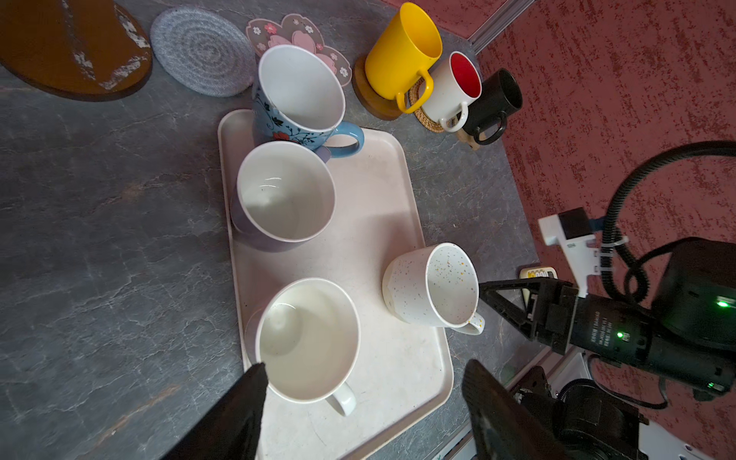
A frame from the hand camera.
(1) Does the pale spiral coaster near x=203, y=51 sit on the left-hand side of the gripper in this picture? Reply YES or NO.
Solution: YES
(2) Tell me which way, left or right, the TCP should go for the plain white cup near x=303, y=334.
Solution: left
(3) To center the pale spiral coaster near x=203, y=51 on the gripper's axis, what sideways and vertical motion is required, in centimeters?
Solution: left by 18.5 / up by 12.4
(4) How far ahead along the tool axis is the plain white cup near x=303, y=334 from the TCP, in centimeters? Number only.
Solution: 14.0
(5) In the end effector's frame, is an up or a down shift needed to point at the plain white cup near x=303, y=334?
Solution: down
